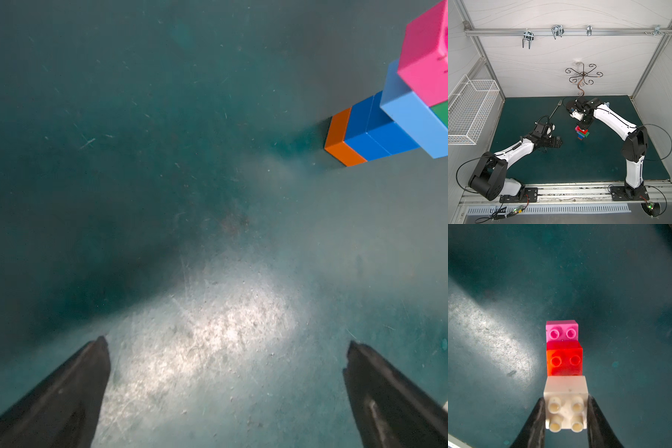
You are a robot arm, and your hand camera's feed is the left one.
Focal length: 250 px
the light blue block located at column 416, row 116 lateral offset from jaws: right by 108 millimeters
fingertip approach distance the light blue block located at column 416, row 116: 91 millimeters
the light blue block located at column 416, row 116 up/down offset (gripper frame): up by 72 millimeters
